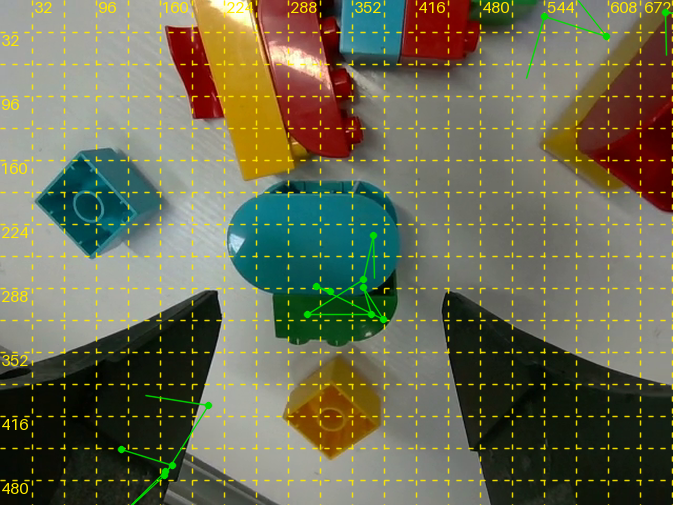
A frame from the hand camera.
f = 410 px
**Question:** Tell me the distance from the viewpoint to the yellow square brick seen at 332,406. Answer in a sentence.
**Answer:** The depth is 18.2 cm.

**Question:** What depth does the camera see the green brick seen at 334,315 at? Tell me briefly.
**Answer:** Approximately 15.8 cm.

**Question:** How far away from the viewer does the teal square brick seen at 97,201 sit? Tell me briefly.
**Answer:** 16.6 cm or so.

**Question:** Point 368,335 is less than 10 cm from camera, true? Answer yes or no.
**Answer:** No.

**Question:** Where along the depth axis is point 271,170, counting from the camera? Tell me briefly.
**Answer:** Maybe 14.2 cm.

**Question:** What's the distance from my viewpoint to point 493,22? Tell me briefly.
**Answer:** About 14.4 cm.

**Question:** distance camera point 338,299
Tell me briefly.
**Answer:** Depth: 15.5 cm.

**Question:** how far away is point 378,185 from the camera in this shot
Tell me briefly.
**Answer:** Estimated at 17.1 cm.

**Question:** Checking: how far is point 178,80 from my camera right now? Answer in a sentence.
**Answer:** It's roughly 16.5 cm from the lens.

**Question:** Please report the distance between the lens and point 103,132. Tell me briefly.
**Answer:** About 17.5 cm from the camera.

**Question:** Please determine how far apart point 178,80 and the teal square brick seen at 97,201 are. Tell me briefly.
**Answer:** Roughly 5.9 cm.

